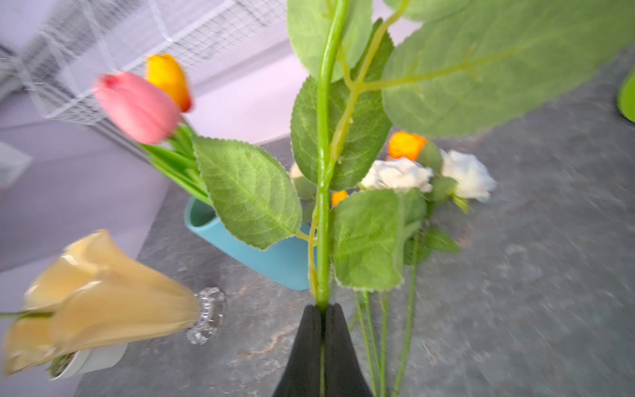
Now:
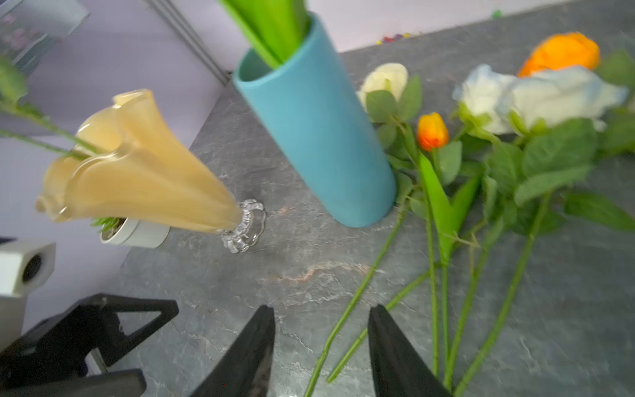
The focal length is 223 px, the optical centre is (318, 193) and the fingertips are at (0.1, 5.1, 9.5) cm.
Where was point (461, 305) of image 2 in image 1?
[382, 330]
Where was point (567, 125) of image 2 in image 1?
[409, 193]
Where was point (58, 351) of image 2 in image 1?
out of view
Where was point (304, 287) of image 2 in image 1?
[271, 356]
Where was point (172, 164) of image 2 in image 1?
[135, 277]
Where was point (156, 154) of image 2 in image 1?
[121, 272]
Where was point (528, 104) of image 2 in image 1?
[388, 181]
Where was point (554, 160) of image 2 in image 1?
[410, 215]
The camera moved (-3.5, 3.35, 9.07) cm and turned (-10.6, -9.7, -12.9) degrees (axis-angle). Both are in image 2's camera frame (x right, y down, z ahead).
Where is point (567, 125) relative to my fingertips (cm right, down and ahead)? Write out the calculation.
In image 1: (409, 193)
Lens distortion: small
Without the rotation = (409, 193) rotated by (10.6, 9.7, 12.9) degrees = (460, 177)
Shift in x = 460 − 567 = -107 px
Pixels from centre = 460 − 318 = 142 px
Depth = (focal length × move right − pixels from centre × move ahead) ÷ shift = (223 × (-3.5) − 142 × 9.07) ÷ (-107) = (-780.5 − 1287.94) ÷ (-107) = -2068.44 ÷ (-107) = 19.3 cm
Right of the camera ≈ 21.7 cm
Down from the camera ≈ -5.5 cm
From the fingertips = (right, down, depth) − fingertips = (21.7, -5.5, 19.3) − (0.1, 5.1, 9.5) = (21.6, -10.6, 9.8) cm
Would the fingertips close on that exact spot? no
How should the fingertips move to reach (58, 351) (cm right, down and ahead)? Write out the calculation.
In image 1: out of view, so can't triangulate
Depth by eye ≈ 18.8 cm
Right of the camera ≈ -22.0 cm
Down from the camera ≈ 12.4 cm
From the fingertips = (right, down, depth) − fingertips = (-22.0, 12.4, 18.8) − (0.1, 5.1, 9.5) = (-22.1, 7.3, 9.3) cm
Would the fingertips close on that exact spot? no
